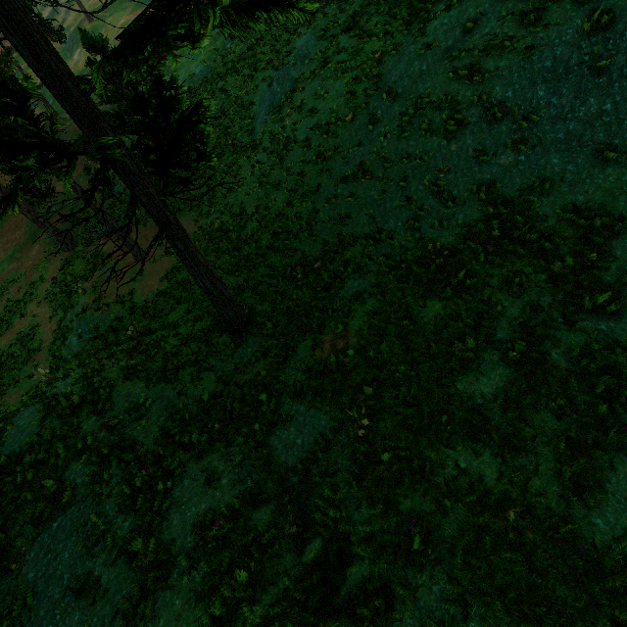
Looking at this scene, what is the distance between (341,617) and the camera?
5.42 meters

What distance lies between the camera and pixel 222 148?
23.5m

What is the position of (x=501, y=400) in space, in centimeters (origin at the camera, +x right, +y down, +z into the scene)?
(398, 184, 665)

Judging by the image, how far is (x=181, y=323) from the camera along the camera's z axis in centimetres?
1526

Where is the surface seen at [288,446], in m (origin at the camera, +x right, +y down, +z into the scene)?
(-0.65, 3.46, 8.17)

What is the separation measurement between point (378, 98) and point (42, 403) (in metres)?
17.9

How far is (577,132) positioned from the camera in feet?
28.7

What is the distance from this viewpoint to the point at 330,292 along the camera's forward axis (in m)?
11.9

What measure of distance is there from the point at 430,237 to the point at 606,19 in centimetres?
672

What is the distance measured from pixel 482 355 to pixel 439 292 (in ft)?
7.47

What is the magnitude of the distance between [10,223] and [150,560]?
40464mm

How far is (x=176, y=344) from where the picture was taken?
528 inches

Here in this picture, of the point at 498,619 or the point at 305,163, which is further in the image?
the point at 305,163

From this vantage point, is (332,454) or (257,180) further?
(257,180)

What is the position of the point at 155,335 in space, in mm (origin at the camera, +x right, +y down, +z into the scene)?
(-7645, 1065, 15148)

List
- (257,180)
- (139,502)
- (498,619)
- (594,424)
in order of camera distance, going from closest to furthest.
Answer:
(498,619)
(594,424)
(139,502)
(257,180)

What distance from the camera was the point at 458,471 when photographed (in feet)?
20.0

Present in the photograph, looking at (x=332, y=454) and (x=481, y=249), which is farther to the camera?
(x=481, y=249)

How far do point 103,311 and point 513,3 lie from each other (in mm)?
23110

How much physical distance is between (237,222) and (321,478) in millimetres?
14918

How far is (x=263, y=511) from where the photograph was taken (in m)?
7.02

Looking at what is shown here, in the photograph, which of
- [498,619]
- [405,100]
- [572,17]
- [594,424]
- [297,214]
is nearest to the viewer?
[498,619]

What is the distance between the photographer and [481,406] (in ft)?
22.0
